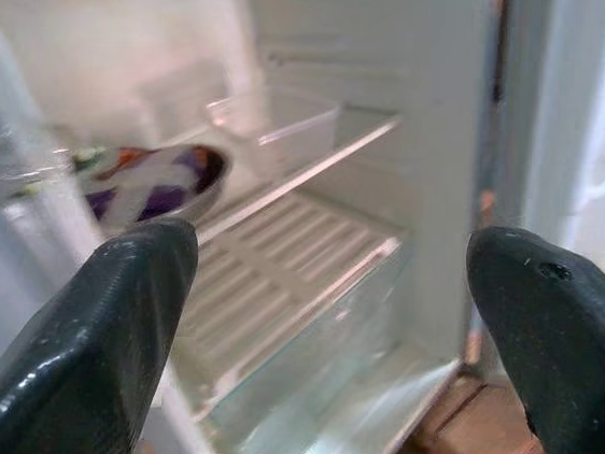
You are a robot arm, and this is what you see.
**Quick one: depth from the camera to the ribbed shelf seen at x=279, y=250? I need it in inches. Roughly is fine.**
Roughly 22 in

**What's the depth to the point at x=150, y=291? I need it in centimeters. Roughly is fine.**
Roughly 7 cm

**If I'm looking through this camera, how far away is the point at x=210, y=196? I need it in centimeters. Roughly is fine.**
Roughly 35 cm

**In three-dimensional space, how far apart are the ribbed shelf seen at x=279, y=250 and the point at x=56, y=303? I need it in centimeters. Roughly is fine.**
Roughly 48 cm

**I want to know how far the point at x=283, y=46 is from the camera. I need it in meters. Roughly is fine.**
Roughly 0.57 m

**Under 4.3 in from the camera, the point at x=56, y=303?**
Yes

